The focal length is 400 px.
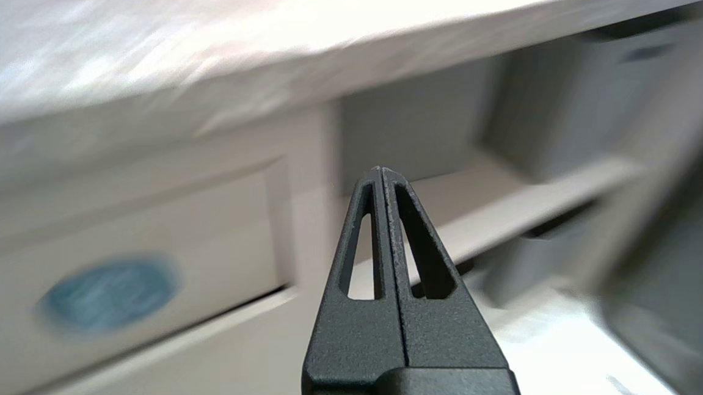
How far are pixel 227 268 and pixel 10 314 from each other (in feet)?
0.550

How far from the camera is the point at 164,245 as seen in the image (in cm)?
32.7

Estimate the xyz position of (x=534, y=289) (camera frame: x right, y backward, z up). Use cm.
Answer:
(51.5, -112.0, -26.0)

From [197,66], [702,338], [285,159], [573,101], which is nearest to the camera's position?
[197,66]

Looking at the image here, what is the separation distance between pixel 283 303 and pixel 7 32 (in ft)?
1.150

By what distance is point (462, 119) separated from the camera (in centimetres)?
72.6

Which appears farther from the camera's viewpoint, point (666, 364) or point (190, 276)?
point (666, 364)

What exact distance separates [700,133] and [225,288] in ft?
2.890

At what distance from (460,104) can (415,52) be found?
17.29 inches

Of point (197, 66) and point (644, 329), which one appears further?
point (644, 329)

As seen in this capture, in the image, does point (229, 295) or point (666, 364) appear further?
point (666, 364)

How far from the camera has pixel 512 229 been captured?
2.384 ft

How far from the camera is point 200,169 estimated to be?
295 millimetres

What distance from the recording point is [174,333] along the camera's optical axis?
16.67 inches

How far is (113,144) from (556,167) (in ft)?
2.582

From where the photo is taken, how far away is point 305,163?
0.349 m

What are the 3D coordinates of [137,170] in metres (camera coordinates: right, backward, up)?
(-0.146, -0.268, 0.018)

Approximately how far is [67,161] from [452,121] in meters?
0.621

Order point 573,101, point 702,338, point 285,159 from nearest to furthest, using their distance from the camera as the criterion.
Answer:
point 285,159, point 573,101, point 702,338

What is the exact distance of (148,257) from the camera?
32.6 cm

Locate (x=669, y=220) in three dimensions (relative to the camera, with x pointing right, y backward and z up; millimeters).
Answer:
(672, -839, -48)

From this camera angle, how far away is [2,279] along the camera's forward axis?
0.266 meters

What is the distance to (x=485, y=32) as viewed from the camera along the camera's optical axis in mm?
313
